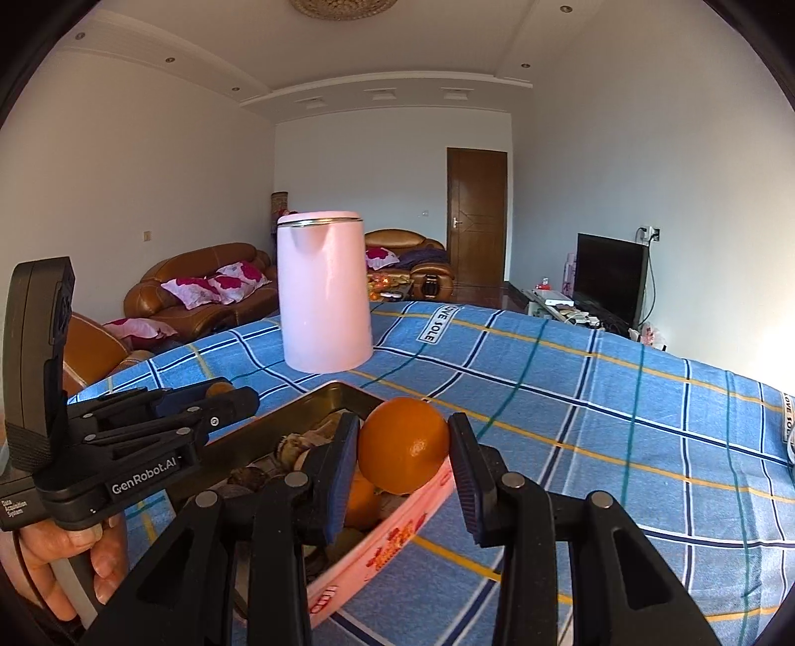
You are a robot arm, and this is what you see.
- object width the orange at (404, 438): 3.4 centimeters
- the orange at (404, 438) depth: 10.7 centimeters
